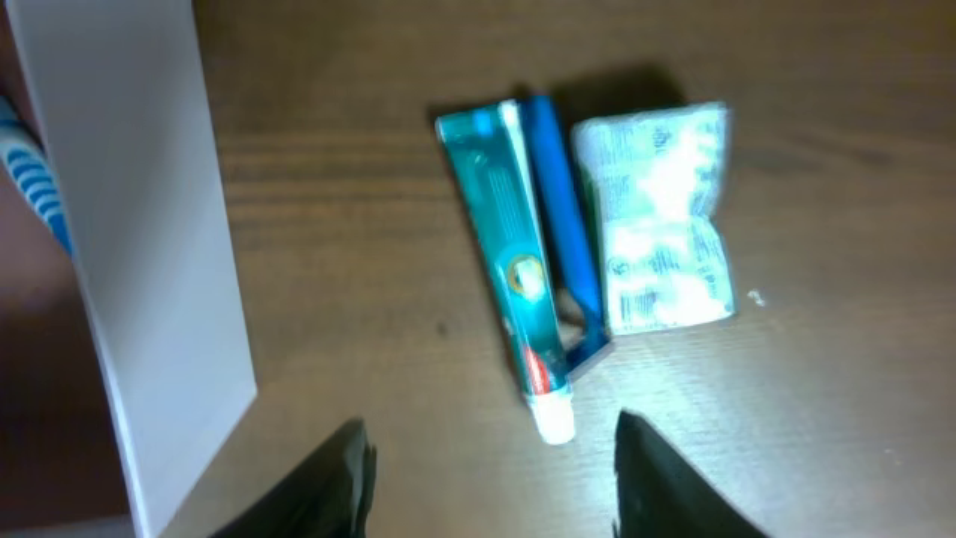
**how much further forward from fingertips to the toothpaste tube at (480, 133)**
12.9 cm.

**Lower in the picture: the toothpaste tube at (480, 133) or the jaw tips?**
The jaw tips.

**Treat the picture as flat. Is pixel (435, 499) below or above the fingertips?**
Below.

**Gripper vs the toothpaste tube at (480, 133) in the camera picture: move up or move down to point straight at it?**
Up.

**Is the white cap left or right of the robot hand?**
Right.

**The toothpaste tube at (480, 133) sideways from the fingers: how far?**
0.2 cm to the right.

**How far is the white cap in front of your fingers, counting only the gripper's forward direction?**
9.6 cm.

